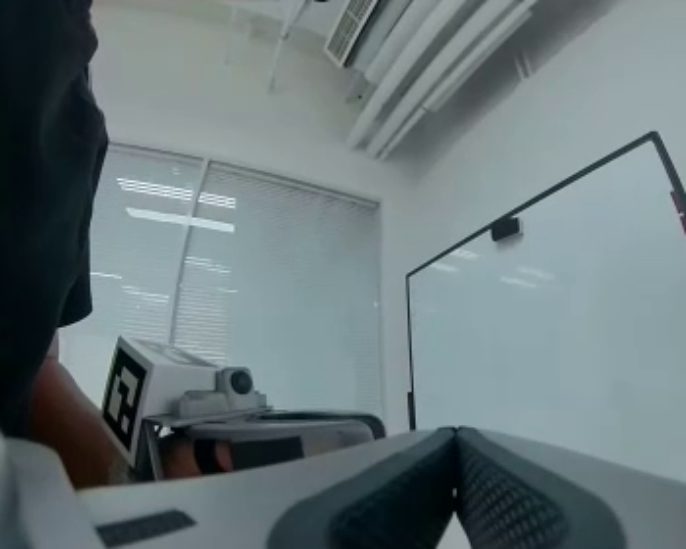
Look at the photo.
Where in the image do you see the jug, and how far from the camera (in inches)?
I don't see a jug.

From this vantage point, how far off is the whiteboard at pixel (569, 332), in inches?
Approximately 23.2 inches.

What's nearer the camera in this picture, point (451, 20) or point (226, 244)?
Point (451, 20).

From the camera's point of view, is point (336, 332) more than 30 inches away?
Yep.

